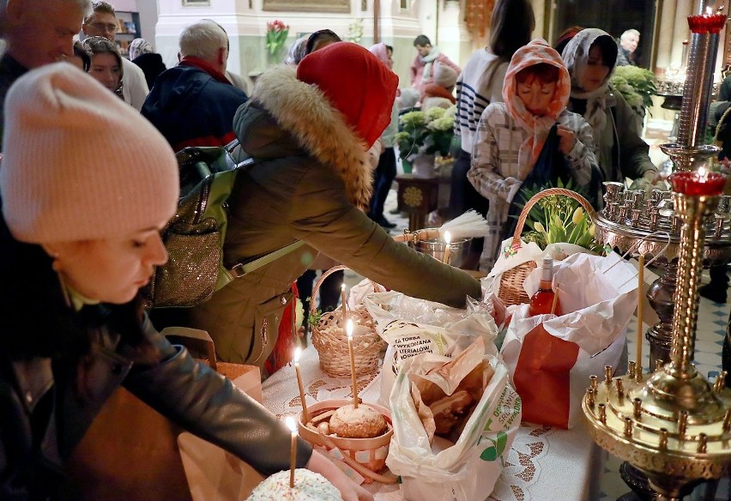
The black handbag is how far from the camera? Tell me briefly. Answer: Around 3.16 m.
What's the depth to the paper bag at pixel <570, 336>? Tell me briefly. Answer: I'd estimate 2.03 m.
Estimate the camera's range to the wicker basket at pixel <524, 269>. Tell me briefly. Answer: Depth: 2.38 m.
